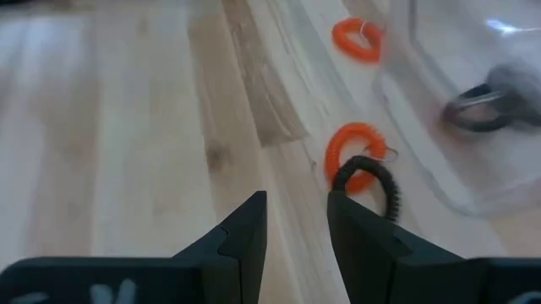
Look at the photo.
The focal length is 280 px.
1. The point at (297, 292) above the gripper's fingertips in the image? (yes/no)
no
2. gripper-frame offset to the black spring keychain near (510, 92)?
right: 16.7cm, up: 2.7cm, forward: 11.0cm
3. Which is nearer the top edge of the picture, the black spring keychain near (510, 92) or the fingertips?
the black spring keychain near (510, 92)
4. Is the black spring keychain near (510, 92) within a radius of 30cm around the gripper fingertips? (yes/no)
yes
